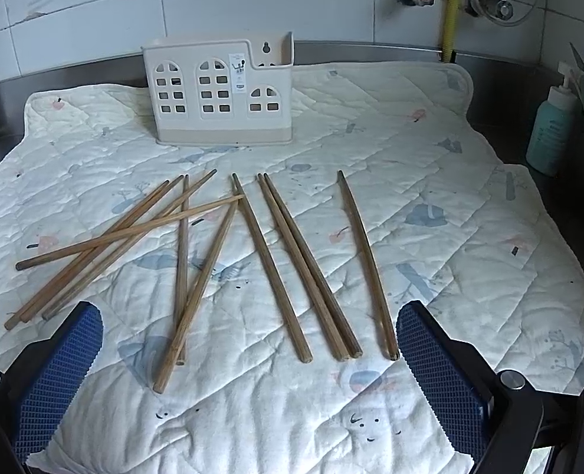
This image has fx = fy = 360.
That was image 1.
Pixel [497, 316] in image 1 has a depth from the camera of 25 centimetres.
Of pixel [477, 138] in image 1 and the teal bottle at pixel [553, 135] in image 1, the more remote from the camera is pixel [477, 138] in image 1.
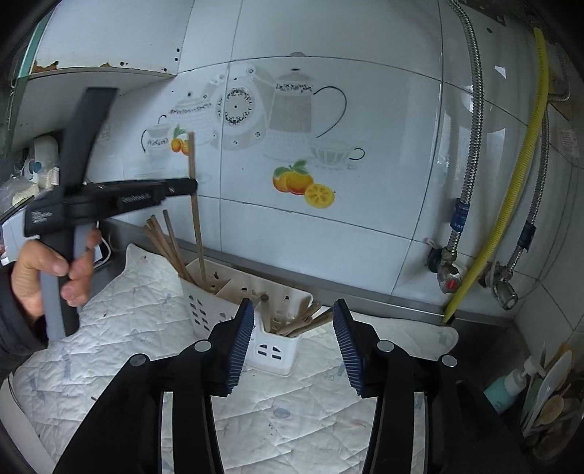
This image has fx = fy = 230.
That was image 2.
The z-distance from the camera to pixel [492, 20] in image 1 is 42 centimetres.
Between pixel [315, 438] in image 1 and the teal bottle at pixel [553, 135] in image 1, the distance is 47 centimetres.
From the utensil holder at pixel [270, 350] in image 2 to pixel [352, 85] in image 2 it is 39 centimetres.
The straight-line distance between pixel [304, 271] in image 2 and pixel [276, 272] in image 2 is 5 centimetres.
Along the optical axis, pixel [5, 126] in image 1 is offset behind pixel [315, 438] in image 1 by 37 centimetres.
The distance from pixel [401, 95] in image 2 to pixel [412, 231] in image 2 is 20 centimetres.
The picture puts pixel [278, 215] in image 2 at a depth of 36 centimetres.
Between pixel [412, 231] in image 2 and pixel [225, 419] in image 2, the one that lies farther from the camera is pixel [412, 231] in image 2.
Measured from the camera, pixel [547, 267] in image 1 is 28 centimetres away.
